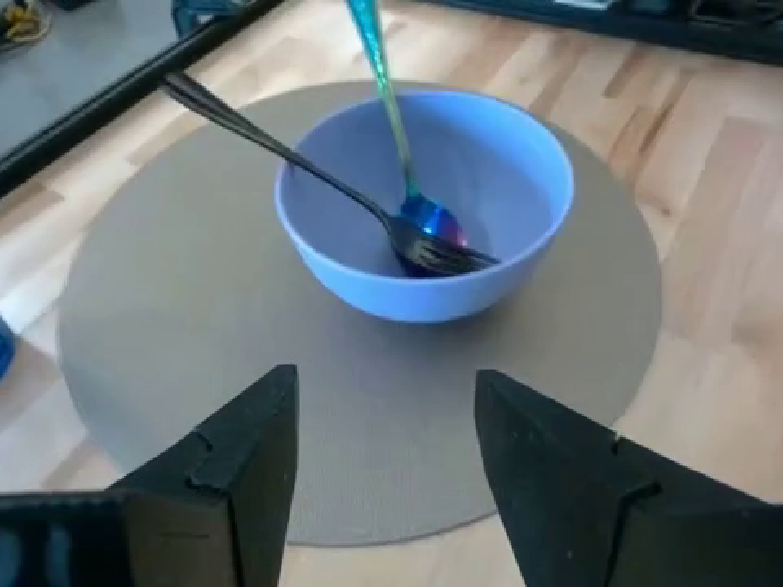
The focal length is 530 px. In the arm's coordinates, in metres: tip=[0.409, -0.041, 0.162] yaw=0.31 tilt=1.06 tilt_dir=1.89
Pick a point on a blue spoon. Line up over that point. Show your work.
Blue spoon: pixel (424, 212)
Where the gripper would land: (376, 577)
Gap right in the picture: about 0.035 m
Gap up in the picture: about 0.177 m
Picture right, in the arm's axes = (cos(yaw), sin(yaw)) = (cos(0.31), sin(0.31)) = (0.952, 0.305)
Picture up, in the arm's axes = (-sin(yaw), cos(yaw)) = (-0.305, 0.952)
Move = gap right * picture right + gap up * picture up = 0.035 * (0.952, 0.305) + 0.177 * (-0.305, 0.952) = (-0.021, 0.179) m
Goal = tip + move = (0.409, -0.041) + (-0.021, 0.179) = (0.388, 0.138) m
Length of the move = sqrt((-0.021)^2 + 0.179^2) = 0.180 m
Lined up before the move (within 0.02 m)? 0.180 >= 0.02, so no
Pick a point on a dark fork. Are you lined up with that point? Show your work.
Dark fork: pixel (431, 258)
Where the gripper would land: (376, 577)
Gap right in the picture: about 0.035 m
Gap up in the picture: about 0.145 m
Picture right, in the arm's axes = (cos(yaw), sin(yaw)) = (cos(0.31), sin(0.31)) = (0.952, 0.305)
Picture up, in the arm's axes = (-sin(yaw), cos(yaw)) = (-0.305, 0.952)
Move = gap right * picture right + gap up * picture up = 0.035 * (0.952, 0.305) + 0.145 * (-0.305, 0.952) = (-0.011, 0.149) m
Goal = tip + move = (0.409, -0.041) + (-0.011, 0.149) = (0.398, 0.108) m
Length of the move = sqrt((-0.011)^2 + 0.149^2) = 0.149 m
Lined up (within 0.02 m)? 0.149 >= 0.02, so no
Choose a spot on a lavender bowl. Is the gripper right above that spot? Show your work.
Lavender bowl: pixel (493, 165)
Where the gripper would land: (376, 577)
Gap right in the picture: about 0.074 m
Gap up in the picture: about 0.198 m
Picture right, in the arm's axes = (cos(yaw), sin(yaw)) = (cos(0.31), sin(0.31)) = (0.952, 0.305)
Picture up, in the arm's axes = (-sin(yaw), cos(yaw)) = (-0.305, 0.952)
Move = gap right * picture right + gap up * picture up = 0.074 * (0.952, 0.305) + 0.198 * (-0.305, 0.952) = (0.010, 0.211) m
Goal = tip + move = (0.409, -0.041) + (0.010, 0.211) = (0.419, 0.170) m
Length of the move = sqrt(0.010^2 + 0.211^2) = 0.211 m
Lined up (within 0.02 m)? 0.211 >= 0.02, so no
